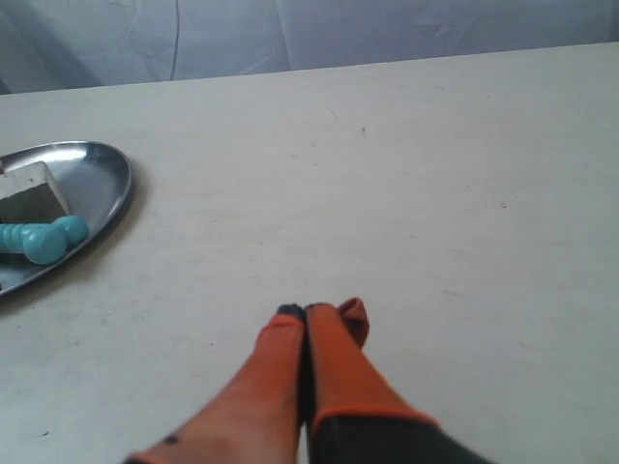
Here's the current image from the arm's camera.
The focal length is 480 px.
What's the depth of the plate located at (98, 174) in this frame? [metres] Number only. 0.523
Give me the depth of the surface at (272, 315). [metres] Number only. 0.338
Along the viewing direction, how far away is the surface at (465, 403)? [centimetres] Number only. 26.9
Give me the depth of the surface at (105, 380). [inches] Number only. 12.5
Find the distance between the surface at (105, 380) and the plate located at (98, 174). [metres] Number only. 0.273
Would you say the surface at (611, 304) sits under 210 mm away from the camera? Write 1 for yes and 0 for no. 0
